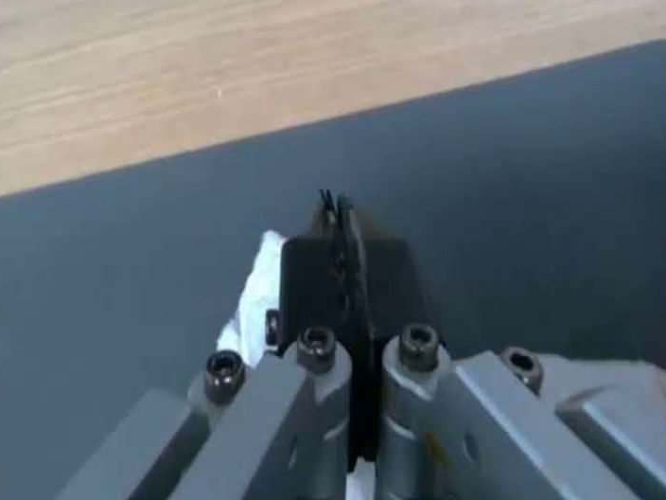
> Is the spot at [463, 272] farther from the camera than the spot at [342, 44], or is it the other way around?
spot at [342, 44]
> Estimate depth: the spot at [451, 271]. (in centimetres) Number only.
16.5
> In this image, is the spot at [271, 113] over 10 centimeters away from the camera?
yes
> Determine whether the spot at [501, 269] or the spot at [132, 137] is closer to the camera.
spot at [501, 269]
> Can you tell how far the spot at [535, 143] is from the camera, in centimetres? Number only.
19.9
